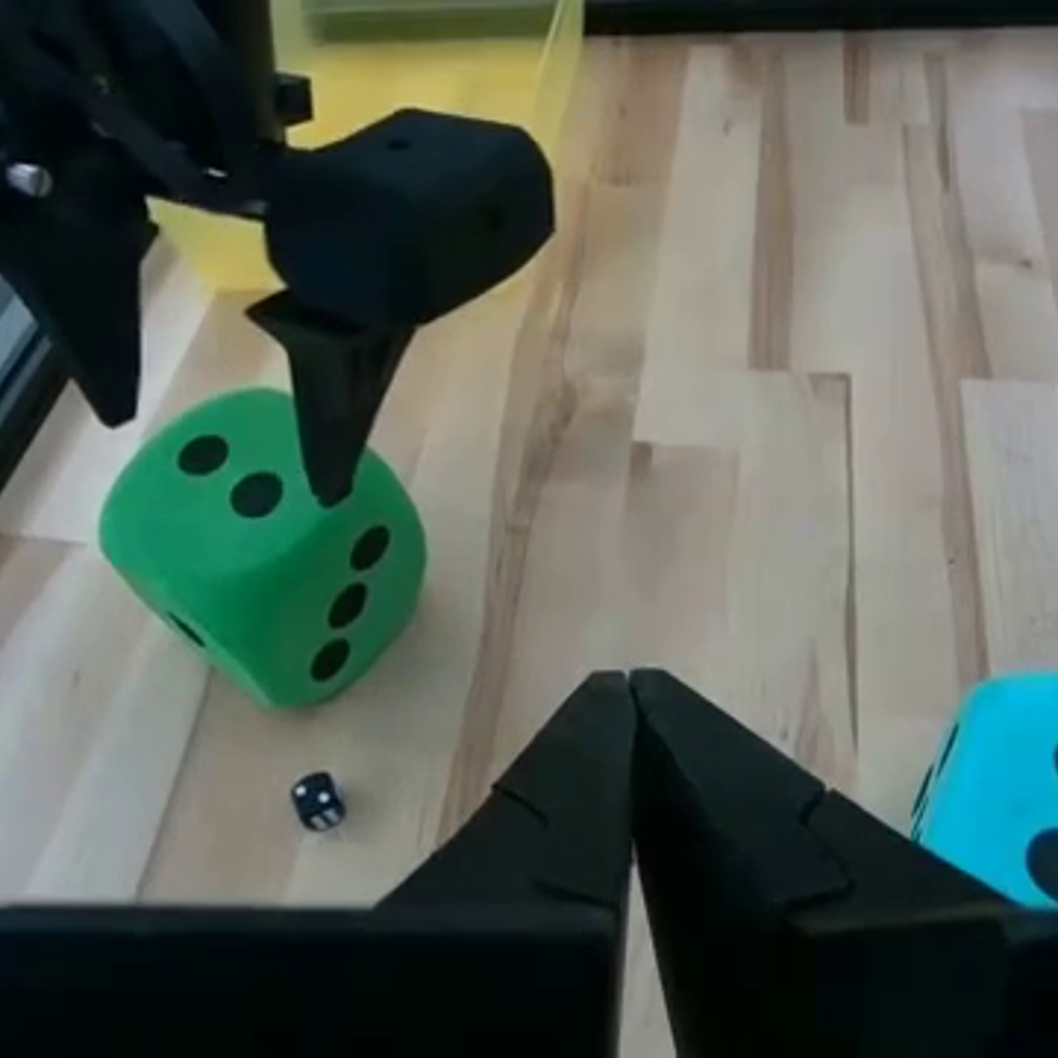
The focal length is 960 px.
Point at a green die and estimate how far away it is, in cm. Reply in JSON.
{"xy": [277, 574], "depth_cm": 28.2}
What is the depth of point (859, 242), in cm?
44.5
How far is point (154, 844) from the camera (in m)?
0.314
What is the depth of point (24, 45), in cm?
17.9
